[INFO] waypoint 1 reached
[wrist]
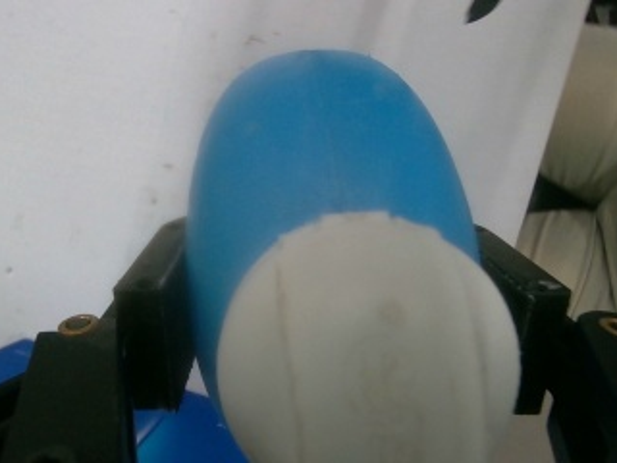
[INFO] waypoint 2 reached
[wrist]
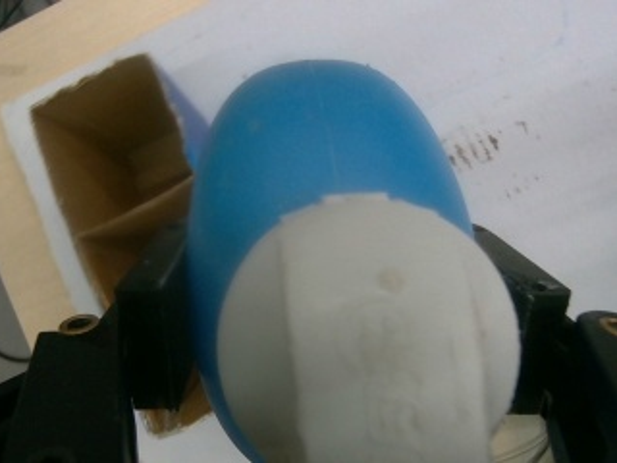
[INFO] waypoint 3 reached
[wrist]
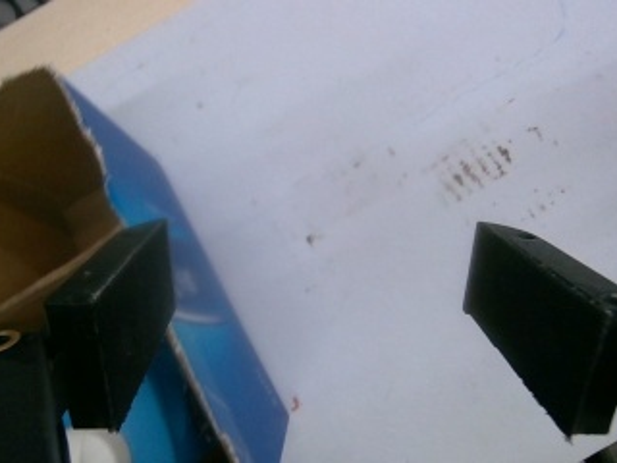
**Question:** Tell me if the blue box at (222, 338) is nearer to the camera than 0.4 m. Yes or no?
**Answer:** Yes.

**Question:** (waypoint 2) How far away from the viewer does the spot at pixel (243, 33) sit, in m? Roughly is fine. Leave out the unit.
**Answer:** 0.45

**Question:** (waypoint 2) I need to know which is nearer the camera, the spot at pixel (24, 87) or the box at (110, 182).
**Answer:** box at (110, 182)

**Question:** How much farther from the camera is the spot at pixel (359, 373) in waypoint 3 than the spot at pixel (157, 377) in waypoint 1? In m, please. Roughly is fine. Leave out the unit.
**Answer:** 0.27

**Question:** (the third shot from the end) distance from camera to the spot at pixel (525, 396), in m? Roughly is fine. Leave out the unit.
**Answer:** 0.08

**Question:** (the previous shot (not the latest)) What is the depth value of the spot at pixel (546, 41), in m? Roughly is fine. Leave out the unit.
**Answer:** 0.44

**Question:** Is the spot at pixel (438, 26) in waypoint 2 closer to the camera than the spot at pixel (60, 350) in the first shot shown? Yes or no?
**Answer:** No.

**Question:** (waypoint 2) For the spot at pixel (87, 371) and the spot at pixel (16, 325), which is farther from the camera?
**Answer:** spot at pixel (16, 325)

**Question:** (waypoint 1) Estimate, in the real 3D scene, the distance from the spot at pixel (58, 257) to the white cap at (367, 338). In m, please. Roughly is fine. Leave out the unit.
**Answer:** 0.37

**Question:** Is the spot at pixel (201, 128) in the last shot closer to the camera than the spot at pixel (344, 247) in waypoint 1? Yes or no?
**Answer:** No.

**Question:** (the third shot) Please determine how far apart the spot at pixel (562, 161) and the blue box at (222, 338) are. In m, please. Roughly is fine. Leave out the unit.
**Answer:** 0.31

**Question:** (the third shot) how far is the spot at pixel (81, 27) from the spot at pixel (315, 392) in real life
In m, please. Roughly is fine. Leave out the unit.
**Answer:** 0.41

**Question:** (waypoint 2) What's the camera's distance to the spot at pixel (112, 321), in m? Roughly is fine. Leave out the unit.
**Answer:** 0.07

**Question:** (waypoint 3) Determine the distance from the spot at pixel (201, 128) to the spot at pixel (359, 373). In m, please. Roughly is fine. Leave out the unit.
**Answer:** 0.25

